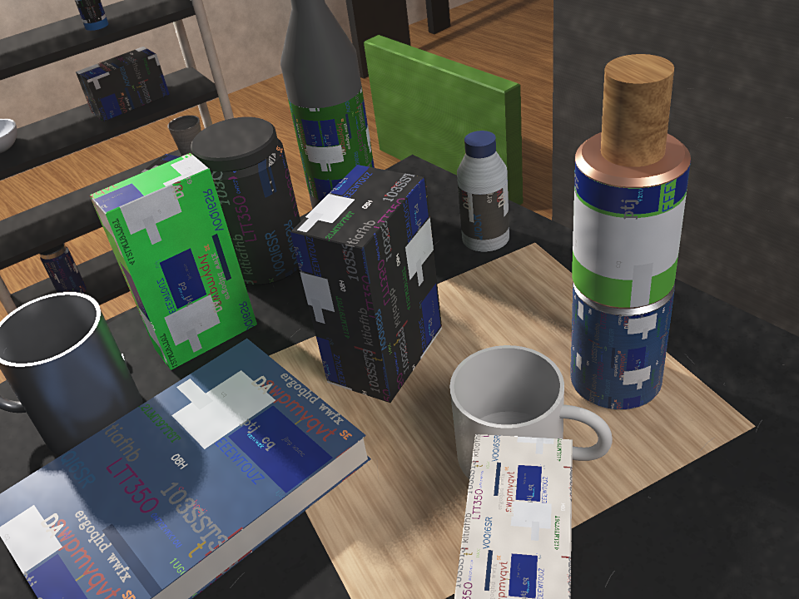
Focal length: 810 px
The bottle at (483,194) lies at roughly 79.1 cm from the camera.
From the lens, the box at (370,279) is about 60.5 cm away.
The photo places the jar at (253,195) at a depth of 76.2 cm.
Of the can at (618,351) and the spot at pixel (466,150), the more distant from the viewpoint is the spot at pixel (466,150).
The spot at pixel (227,412) sits 66.2 cm from the camera.
Looking through the camera, the spot at pixel (543,536) is about 48.9 cm away.
The distance between the lens and the spot at pixel (521,5) is 351.9 cm.
